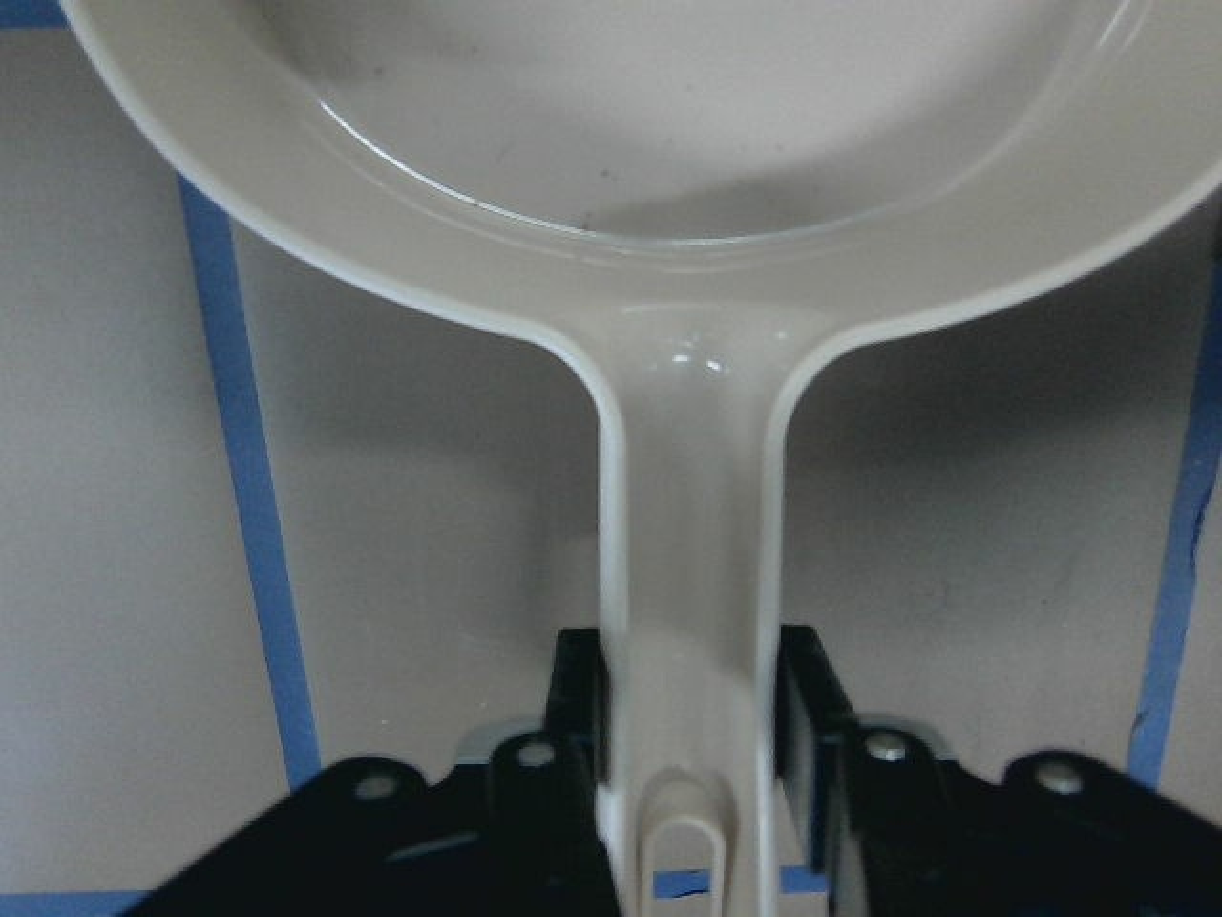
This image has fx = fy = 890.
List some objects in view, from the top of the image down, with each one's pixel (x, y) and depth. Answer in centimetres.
1. blue tape: [207, 226]; 20.4 cm
2. blue tape: [1182, 591]; 23.7 cm
3. blue tape: [669, 885]; 24.5 cm

